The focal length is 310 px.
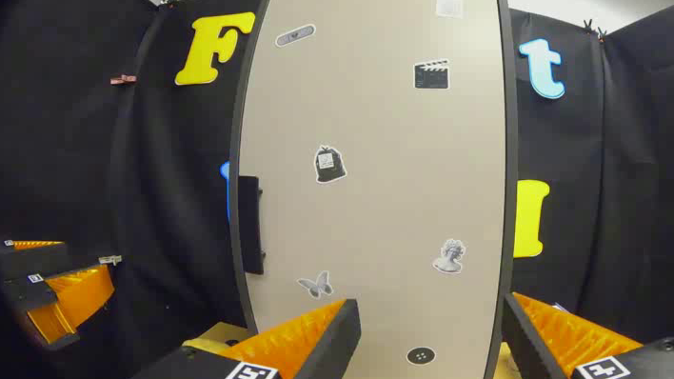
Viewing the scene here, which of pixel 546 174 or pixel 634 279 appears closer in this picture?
pixel 634 279

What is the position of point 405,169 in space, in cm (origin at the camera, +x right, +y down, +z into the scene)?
(8.1, -2.6, 35.9)

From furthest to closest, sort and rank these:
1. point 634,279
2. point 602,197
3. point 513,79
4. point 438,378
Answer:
1. point 602,197
2. point 634,279
3. point 438,378
4. point 513,79

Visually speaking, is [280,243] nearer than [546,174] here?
Yes

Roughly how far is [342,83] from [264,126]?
0.406 feet

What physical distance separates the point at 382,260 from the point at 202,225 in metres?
0.792

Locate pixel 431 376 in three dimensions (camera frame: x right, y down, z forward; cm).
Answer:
(11.7, 33.1, 37.3)

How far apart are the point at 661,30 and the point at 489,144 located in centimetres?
92.4

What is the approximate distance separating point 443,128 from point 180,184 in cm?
90.4

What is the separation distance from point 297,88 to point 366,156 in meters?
0.143

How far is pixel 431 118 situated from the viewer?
34.7cm

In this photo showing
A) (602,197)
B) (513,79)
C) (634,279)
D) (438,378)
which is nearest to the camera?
(513,79)

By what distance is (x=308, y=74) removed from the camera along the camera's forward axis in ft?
1.265

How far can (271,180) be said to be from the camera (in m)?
0.403

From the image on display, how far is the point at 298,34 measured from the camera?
0.389 meters

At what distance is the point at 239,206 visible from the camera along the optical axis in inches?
15.85

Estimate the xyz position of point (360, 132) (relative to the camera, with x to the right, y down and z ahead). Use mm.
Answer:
(28, -79, 371)

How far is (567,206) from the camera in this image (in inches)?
32.96

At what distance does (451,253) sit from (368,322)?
6.25 inches

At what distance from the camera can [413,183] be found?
357 millimetres

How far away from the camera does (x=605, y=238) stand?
0.729 metres

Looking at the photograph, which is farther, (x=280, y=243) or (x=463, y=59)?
(x=280, y=243)

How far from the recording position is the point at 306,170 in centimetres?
39.1
